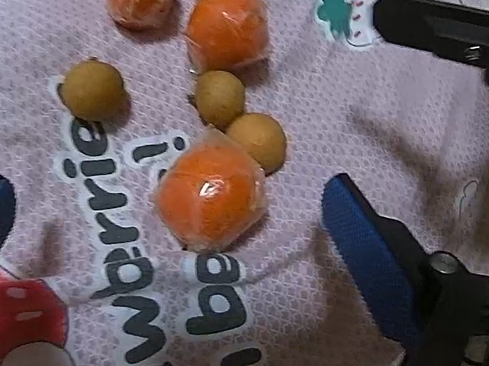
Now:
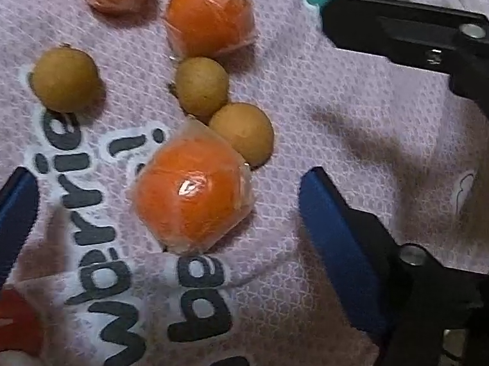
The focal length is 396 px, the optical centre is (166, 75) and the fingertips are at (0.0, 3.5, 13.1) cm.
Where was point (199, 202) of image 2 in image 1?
[218, 203]
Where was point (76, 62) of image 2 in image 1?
[103, 74]
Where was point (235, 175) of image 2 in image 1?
[251, 180]
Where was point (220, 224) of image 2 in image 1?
[236, 224]
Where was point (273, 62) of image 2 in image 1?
[287, 75]
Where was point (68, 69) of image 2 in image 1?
[96, 81]
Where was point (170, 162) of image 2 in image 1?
[191, 167]
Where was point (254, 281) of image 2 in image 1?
[267, 278]
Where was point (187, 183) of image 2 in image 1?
[206, 185]
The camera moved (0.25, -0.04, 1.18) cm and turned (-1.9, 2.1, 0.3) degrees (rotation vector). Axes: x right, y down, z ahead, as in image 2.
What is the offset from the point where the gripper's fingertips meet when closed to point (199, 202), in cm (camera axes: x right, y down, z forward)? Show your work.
Match in image 1: (218, 203)
Lens distortion: too large to triangulate
Estimated depth: about 11.6 cm
Right of the camera: about 1.0 cm
Down from the camera: about 3.9 cm
From the fingertips = (right, down, depth) - fingertips = (1.0, 3.9, 11.6) - (0.0, 3.5, 13.1) = (1.0, 0.4, -1.5) cm
Would the fingertips close on that exact spot? yes
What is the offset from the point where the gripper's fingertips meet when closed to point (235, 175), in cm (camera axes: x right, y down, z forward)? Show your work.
Match in image 1: (251, 180)
Lens distortion: too large to triangulate
Estimated depth: about 12.2 cm
Right of the camera = (x - centre x) * depth / focal length = (235 - 166) * 12.2 / 396 = 2.1 cm
Down from the camera = (y - centre y) * depth / focal length = (175 - 75) * 12.2 / 396 = 3.1 cm
From the fingertips = (right, down, depth) - fingertips = (2.1, 3.1, 12.2) - (0.0, 3.5, 13.1) = (2.1, -0.4, -0.9) cm
Would the fingertips close on that exact spot? maybe
